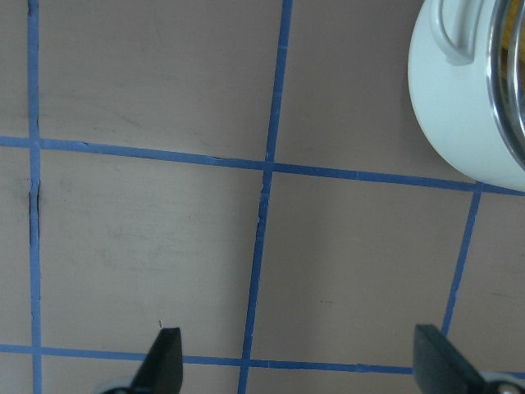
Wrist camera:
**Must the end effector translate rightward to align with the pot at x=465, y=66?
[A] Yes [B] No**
A

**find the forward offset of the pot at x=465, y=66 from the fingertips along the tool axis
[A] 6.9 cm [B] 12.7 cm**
B

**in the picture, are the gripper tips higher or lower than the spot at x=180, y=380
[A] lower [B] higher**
B

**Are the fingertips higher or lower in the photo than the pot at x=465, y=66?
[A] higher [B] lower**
B

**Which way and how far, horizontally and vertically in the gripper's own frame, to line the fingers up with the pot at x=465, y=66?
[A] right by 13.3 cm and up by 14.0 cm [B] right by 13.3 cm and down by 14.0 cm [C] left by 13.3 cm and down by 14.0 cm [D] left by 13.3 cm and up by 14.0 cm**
A

